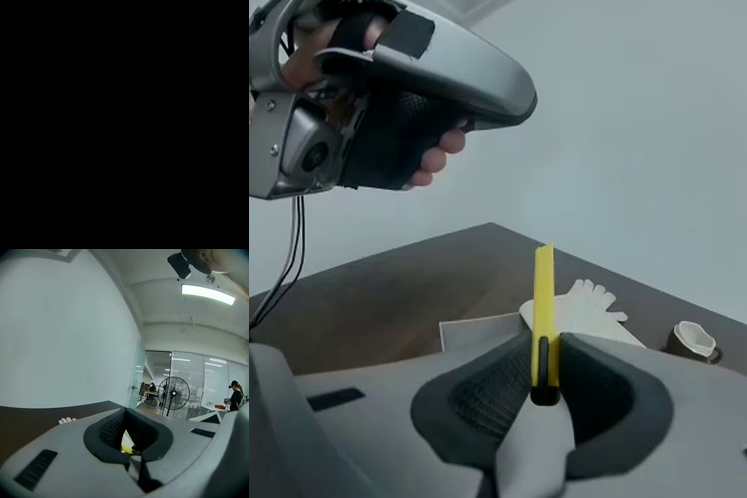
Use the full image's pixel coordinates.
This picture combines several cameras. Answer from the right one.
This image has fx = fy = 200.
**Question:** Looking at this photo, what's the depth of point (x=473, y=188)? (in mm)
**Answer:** 908

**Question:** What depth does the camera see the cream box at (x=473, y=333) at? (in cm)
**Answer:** 28.5

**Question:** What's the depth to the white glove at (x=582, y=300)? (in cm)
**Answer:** 32.0

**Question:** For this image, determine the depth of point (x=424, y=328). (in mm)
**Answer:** 316

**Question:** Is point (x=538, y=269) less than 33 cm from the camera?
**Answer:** Yes.

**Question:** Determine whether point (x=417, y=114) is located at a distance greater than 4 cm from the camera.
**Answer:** Yes.

